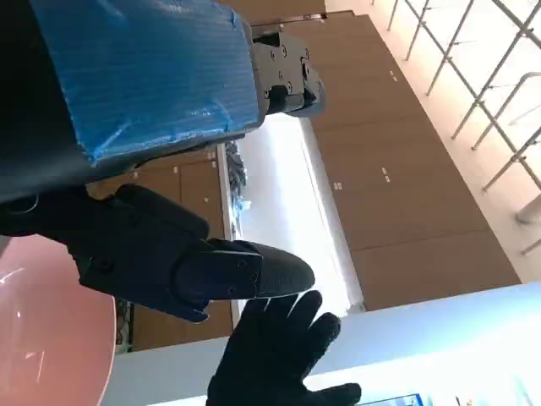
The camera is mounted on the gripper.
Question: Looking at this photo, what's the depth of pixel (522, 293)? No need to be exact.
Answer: 106 cm

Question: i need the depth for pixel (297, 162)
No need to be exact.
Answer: 258 cm

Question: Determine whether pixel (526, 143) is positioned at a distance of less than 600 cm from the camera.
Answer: yes

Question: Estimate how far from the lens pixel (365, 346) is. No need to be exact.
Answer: 99 cm

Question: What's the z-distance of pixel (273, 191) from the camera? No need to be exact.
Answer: 247 cm

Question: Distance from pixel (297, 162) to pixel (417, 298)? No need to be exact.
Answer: 129 cm

